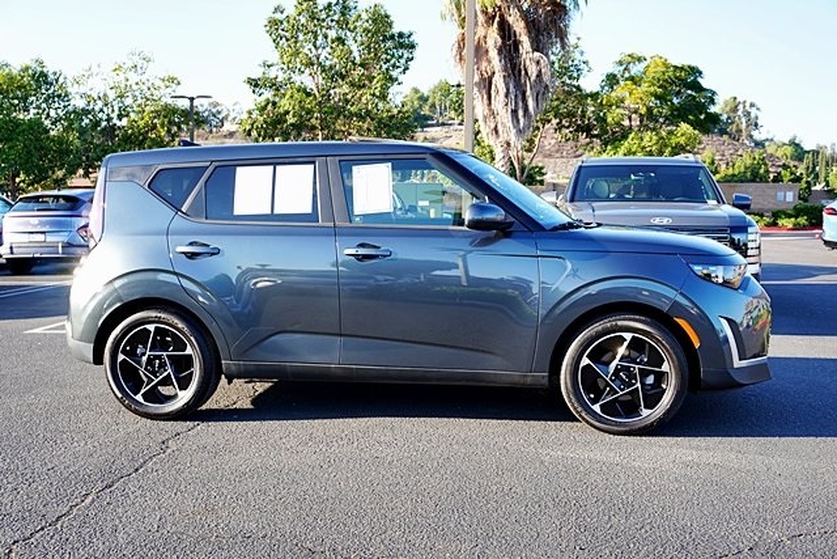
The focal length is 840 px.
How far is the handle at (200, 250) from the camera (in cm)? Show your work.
Endpoints: (176, 252), (217, 247)
True size ≈ 23.3 cm
Size in the image = √((217 - 176)² + (252 - 247)²) = 41 px
Distance from the camera = focal length · true size / size in the image = 840 · 23.3 / 41 = 477.4 cm
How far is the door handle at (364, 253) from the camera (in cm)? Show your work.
Endpoints: (343, 252), (392, 252)
True size ≈ 26.6 cm
Size in the image = 392 - 343 = 49 px
Distance from the camera = focal length · true size / size in the image = 840 · 26.6 / 49 = 456.0 cm
